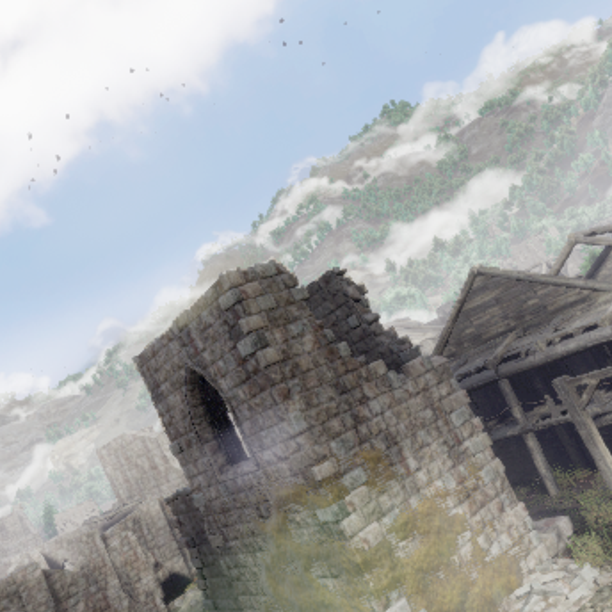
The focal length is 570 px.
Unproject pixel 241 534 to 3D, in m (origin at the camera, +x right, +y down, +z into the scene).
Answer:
(-1.86, 6.45, 15.26)

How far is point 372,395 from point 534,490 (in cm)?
1293

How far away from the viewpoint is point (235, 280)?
1332 centimetres

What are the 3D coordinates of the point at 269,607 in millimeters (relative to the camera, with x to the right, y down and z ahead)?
(-1040, 8401, 15011)

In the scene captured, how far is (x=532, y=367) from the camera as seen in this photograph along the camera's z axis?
2213 cm

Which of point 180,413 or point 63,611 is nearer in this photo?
point 180,413

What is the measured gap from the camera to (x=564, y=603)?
13849 millimetres

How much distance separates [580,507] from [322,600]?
9076mm

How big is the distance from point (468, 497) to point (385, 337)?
5.18 meters

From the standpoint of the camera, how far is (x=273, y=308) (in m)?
13.7

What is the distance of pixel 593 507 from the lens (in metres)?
18.2

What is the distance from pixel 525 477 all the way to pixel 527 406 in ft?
10.4

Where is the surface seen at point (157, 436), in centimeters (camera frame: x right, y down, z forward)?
(-1201, 1063, 4347)

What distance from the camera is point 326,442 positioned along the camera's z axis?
13026mm

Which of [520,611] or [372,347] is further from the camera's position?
[372,347]

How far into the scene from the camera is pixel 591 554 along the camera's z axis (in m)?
15.9

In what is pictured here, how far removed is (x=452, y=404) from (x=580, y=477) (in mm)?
9647

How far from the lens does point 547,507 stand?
21.1 meters

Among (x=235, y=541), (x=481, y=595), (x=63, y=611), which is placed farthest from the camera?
(x=63, y=611)

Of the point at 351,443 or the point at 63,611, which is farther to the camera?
the point at 63,611

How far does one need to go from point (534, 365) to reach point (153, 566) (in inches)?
1046

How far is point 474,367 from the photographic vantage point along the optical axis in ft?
78.3

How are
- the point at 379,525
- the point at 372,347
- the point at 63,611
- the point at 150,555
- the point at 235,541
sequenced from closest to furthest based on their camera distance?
the point at 379,525 → the point at 235,541 → the point at 372,347 → the point at 63,611 → the point at 150,555
